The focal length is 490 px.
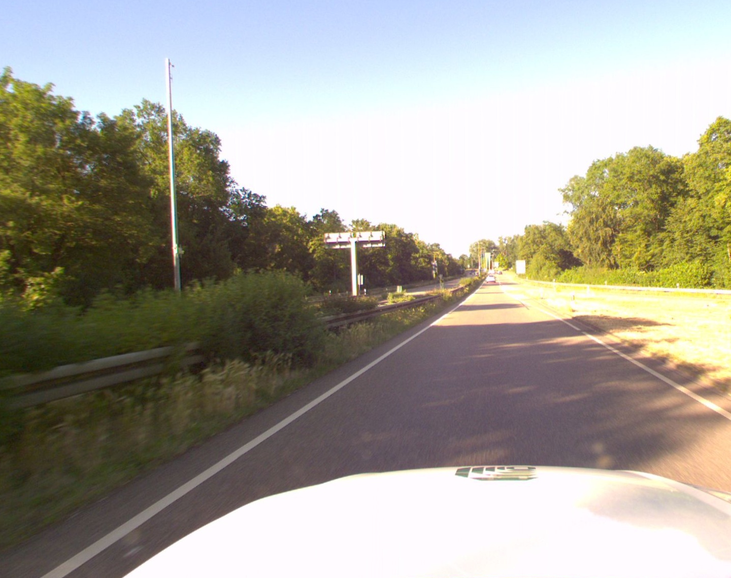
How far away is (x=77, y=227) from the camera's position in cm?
1983

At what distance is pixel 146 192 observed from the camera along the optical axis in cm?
2164

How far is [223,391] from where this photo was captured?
676 cm

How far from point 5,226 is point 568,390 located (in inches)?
724

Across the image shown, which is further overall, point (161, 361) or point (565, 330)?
point (565, 330)

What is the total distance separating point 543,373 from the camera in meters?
7.71

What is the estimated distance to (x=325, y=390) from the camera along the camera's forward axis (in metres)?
7.57

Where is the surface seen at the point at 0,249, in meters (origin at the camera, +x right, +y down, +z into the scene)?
(-12.10, -1.39, 20.87)

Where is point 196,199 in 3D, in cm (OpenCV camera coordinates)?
(-1793, -1010, 6226)

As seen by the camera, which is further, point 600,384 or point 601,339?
point 601,339

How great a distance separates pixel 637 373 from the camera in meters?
7.25

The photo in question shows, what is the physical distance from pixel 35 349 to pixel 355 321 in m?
9.77

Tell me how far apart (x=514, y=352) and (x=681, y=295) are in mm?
41081

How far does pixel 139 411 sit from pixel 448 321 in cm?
1473

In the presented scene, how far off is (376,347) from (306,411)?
6.01 meters

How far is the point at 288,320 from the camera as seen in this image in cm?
891

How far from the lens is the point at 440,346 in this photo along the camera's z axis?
1186cm

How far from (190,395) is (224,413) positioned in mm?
696

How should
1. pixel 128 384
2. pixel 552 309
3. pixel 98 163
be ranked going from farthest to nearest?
1. pixel 552 309
2. pixel 98 163
3. pixel 128 384

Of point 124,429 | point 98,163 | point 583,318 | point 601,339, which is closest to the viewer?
point 124,429

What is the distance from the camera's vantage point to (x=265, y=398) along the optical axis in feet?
23.9

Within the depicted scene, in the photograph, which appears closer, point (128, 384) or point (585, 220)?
point (128, 384)

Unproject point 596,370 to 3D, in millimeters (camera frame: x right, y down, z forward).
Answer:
(3920, 1379, 7696)
